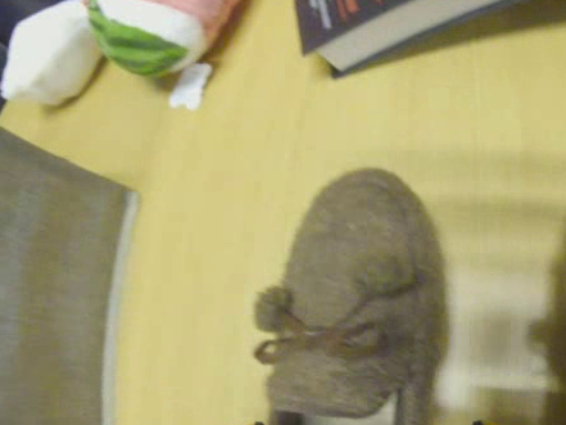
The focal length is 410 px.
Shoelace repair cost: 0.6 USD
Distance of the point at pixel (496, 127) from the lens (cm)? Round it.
24 cm

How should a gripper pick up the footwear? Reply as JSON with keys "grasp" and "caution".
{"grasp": "pinch the side wall near the opening", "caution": "grip gently and avoid pulling on the decorative ties"}

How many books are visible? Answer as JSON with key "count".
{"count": 1}

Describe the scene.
A brown slipper with a bow and pom-poms lies on a light yellowish wood-look surface. Part of a book shows at the top right, and a soft-looking white, green and pink item with a small white tag is at the top left. A flat grey object with a pale edge fills the left side, and the picture is a bit blurry.

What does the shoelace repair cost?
0.6 USD

